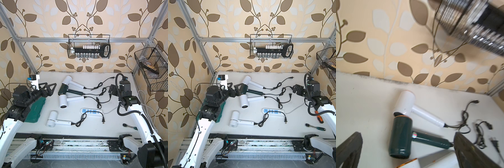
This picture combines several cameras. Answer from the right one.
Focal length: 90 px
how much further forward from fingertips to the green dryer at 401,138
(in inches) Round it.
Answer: Roughly 5 in ahead of the tips.
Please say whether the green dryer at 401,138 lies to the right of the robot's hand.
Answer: No
